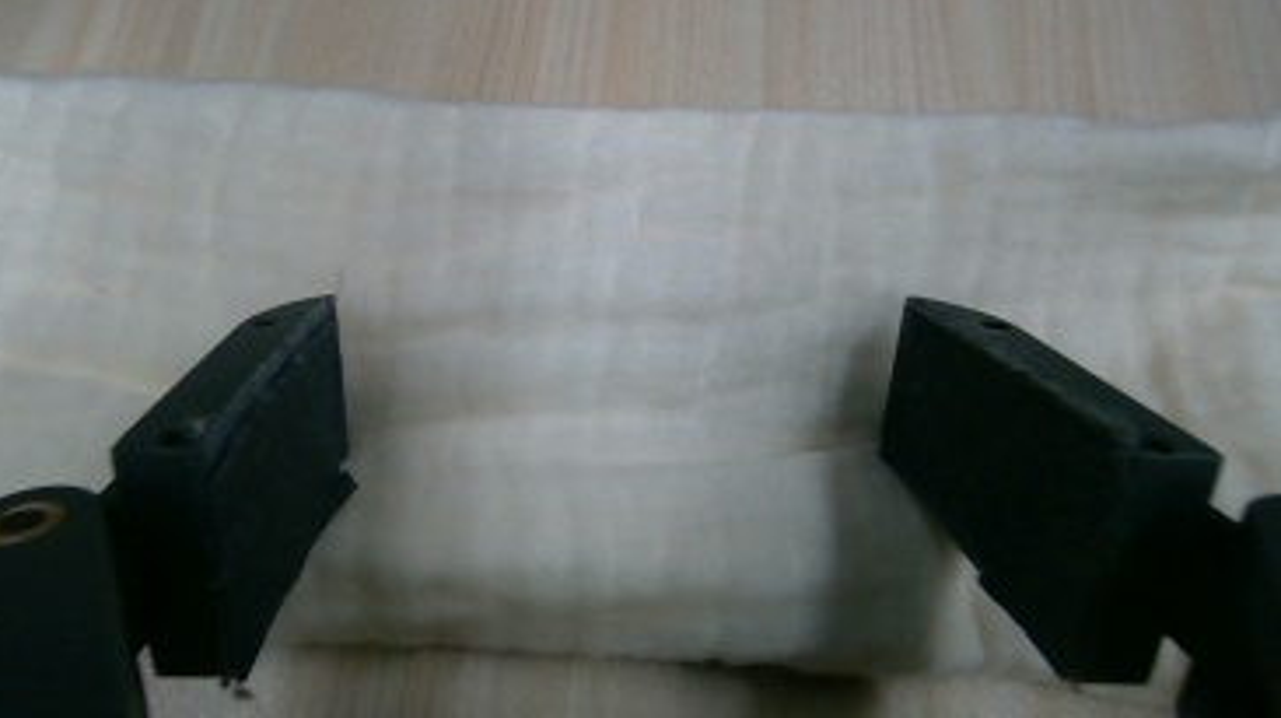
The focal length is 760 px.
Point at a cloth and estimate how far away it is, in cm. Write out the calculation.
Position in the image: (624, 278)
Endpoints: (532, 649), (556, 110)
Apparent size = sqrt((556 - 532)**2 + (649 - 110)**2) = 540 px
Physical size ~ 8.3 cm
Distance from the camera = focal length * physical size / apparent size = 760 * 8.3 / 540 = 11.7 cm
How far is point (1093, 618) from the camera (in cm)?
6.5
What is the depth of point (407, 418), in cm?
10.8
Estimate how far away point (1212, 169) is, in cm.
12.8
